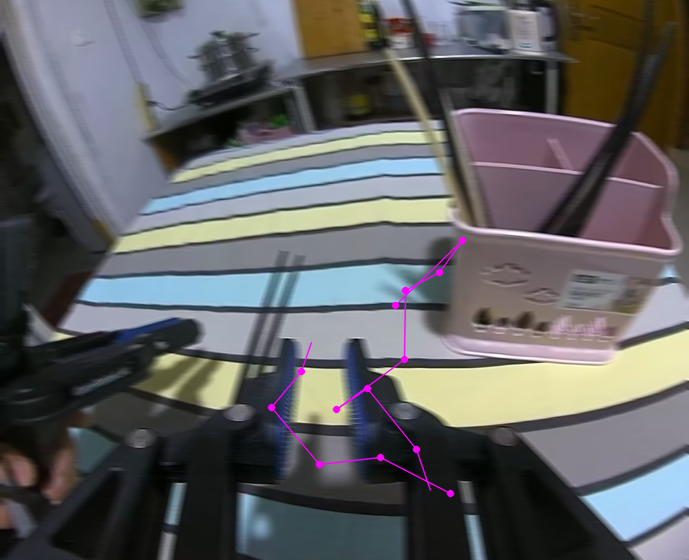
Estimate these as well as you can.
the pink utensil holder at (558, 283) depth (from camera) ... 6.0 inches.
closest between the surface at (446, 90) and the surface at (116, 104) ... The surface at (116, 104).
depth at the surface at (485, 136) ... 7.7 inches.
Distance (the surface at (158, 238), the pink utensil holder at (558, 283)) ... 19.1 inches.
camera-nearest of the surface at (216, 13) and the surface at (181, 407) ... The surface at (181, 407).
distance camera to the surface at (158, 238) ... 16.8 inches.
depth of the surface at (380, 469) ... 2.7 inches.
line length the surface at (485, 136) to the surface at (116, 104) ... 57.3 inches.
